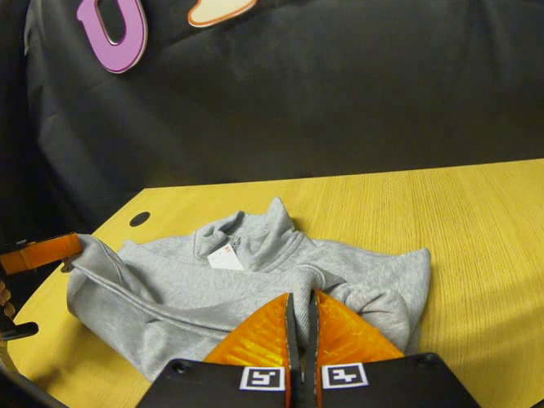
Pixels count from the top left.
Locate a wooden table with one point.
=> (513, 244)
Where in the image do you see a small white tag, and how far from the camera (in inches)?
=> (224, 257), 13.5 inches
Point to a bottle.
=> I don't see the bottle anywhere in the frame.
How far do you reckon the surface at (105, 209) is from the surface at (346, 253)? Answer in a sentence.
=> The distance of the surface at (105, 209) from the surface at (346, 253) is about 35.0 inches.
From where this photo was taken, how far away is the surface at (445, 66)? Answer in a sentence.
=> The distance between the lens and the surface at (445, 66) is 10.2 inches.
